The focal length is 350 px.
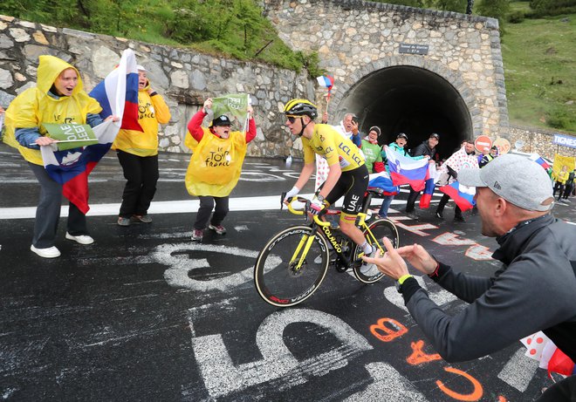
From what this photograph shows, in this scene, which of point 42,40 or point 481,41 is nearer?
point 42,40

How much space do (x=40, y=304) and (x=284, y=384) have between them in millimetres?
2202

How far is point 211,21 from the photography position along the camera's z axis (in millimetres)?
15172

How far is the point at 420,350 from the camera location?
3066 millimetres

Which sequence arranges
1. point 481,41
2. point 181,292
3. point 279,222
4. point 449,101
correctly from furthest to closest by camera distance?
1. point 449,101
2. point 481,41
3. point 279,222
4. point 181,292

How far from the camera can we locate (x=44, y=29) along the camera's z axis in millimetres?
10625

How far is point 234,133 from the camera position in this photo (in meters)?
5.18

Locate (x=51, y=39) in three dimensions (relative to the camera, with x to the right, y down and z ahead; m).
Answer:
(-7.22, -4.94, 10.78)

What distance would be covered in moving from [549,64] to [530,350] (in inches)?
2375

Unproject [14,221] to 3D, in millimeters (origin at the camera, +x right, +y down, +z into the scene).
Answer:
(-3676, 270, 4734)

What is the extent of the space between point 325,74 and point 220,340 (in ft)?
60.3

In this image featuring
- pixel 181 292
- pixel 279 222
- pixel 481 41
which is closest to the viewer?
pixel 181 292

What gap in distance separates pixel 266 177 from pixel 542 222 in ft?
31.5

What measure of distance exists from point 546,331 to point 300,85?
17998 mm

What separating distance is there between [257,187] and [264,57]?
995 centimetres

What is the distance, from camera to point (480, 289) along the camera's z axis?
204 cm

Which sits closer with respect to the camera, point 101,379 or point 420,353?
point 101,379

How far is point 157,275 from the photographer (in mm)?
3785

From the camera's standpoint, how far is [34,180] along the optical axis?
6773mm

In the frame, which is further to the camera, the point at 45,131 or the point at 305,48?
the point at 305,48

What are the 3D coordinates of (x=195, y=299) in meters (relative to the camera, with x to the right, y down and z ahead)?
(-0.89, 0.95, 3.41)

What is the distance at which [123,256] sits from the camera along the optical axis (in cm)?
415

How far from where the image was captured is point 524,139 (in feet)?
106
